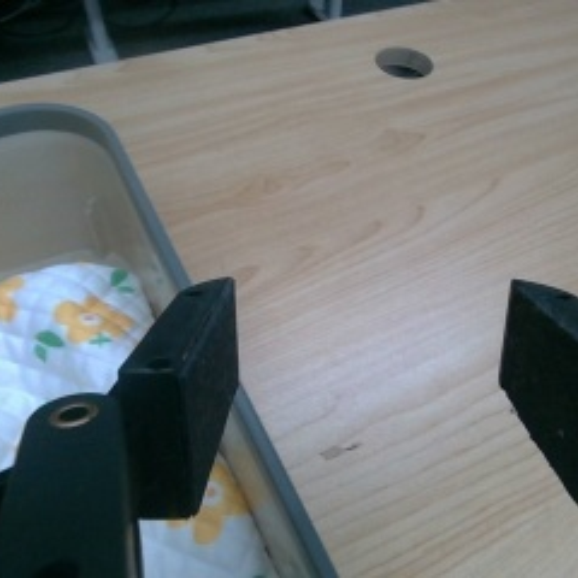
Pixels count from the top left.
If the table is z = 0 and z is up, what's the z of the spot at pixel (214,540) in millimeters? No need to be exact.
41 mm
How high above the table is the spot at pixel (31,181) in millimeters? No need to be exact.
55 mm
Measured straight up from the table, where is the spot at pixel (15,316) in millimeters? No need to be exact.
45 mm
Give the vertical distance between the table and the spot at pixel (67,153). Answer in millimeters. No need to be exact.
68 mm
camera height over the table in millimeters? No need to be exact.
234 mm
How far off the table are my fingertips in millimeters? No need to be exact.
139 mm
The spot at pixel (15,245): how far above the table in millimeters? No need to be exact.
20 mm
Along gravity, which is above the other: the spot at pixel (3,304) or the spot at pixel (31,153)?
the spot at pixel (31,153)
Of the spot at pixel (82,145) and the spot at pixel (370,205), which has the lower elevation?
the spot at pixel (370,205)
